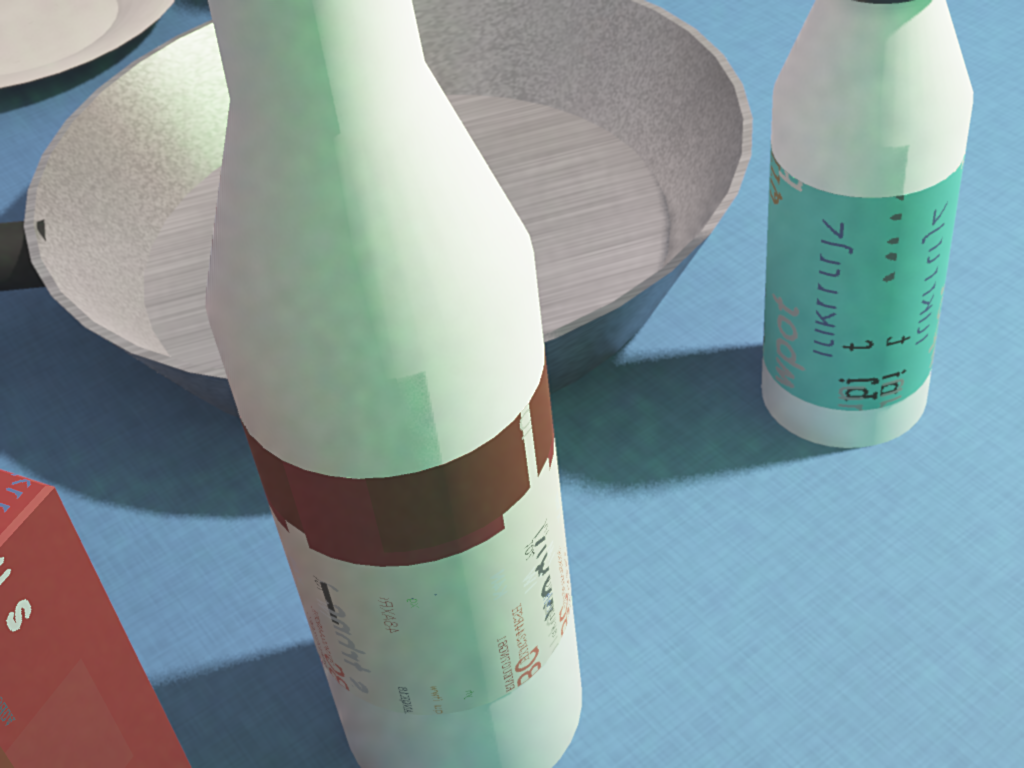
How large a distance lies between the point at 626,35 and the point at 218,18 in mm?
323

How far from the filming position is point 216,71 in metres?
0.522

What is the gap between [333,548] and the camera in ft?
0.844

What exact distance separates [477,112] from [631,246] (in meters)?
0.108

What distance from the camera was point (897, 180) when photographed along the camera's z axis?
0.326 meters

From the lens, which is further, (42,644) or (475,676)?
(475,676)

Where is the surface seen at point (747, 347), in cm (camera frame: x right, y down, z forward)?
(7.4, -1.1, 42.5)

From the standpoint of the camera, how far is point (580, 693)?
0.334 m

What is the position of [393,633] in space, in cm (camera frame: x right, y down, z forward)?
(-2.4, 5.0, 27.2)

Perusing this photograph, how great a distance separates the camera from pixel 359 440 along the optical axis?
0.234 metres

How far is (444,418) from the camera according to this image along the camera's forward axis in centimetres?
23.4

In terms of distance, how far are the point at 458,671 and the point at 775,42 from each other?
1.184ft

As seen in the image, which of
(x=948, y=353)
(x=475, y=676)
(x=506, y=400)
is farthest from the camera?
(x=948, y=353)

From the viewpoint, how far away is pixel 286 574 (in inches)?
14.80

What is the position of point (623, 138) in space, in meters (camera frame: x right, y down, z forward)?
(0.042, -0.092, 0.507)

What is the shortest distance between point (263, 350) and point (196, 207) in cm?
29.3

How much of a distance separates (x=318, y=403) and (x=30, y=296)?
0.949ft

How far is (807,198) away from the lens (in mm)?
339

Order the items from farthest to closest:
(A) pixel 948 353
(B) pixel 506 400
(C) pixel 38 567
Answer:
(A) pixel 948 353 → (B) pixel 506 400 → (C) pixel 38 567

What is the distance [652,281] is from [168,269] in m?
0.187

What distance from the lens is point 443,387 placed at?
23.0 centimetres

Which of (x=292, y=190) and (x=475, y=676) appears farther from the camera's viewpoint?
(x=475, y=676)
